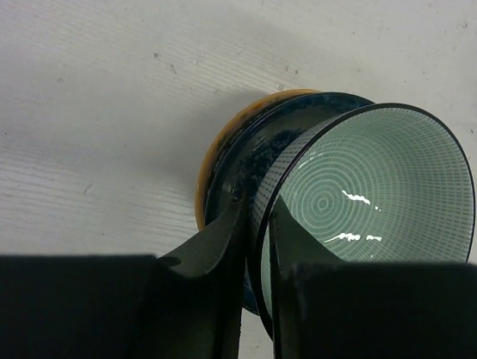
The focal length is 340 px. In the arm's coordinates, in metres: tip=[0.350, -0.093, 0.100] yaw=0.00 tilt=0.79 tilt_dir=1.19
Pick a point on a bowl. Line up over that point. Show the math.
Bowl: pixel (375, 180)
Spot straight below the gripper: (215, 180)
Offset right in the picture ≈ 0.067 m
Offset up in the picture ≈ 0.011 m
Picture right, in the arm's axes = (cos(yaw), sin(yaw)) = (cos(0.00), sin(0.00)) = (1.000, 0.000)
Picture up, in the arm's axes = (-sin(yaw), cos(yaw)) = (0.000, 1.000)
Move = offset right × picture right + offset up × picture up = 0.067 × (1.000, 0.000) + 0.011 × (0.000, 1.000) = (0.067, 0.011) m
Goal = tip + move = (0.350, -0.093) + (0.067, 0.011) = (0.417, -0.082) m
Length of the move = √(0.067² + 0.011²) = 0.068 m
Lined up to begin with (within 0.02 m)? 0.068 ≥ 0.02, so no
